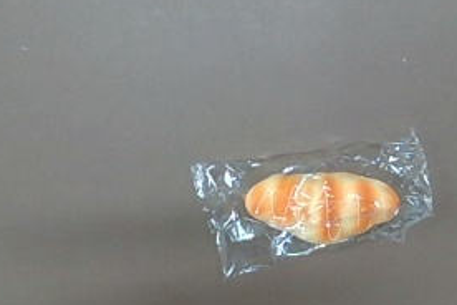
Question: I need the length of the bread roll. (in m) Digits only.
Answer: 0.129

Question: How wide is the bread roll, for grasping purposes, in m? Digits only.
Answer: 0.063

